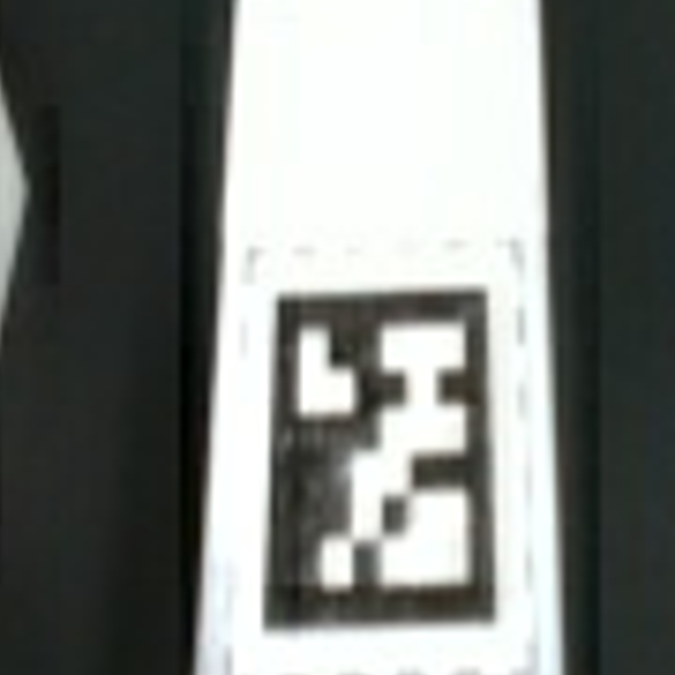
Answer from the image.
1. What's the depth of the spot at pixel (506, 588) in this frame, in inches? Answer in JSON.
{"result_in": 3.7}
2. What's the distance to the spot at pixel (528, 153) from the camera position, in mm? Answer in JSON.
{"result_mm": 110}
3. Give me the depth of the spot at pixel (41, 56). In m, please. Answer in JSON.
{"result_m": 0.162}
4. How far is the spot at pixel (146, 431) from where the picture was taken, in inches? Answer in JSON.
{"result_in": 5.5}
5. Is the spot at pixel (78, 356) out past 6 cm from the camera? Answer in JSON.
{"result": true}
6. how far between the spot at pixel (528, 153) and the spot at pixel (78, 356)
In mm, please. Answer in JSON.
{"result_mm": 60}
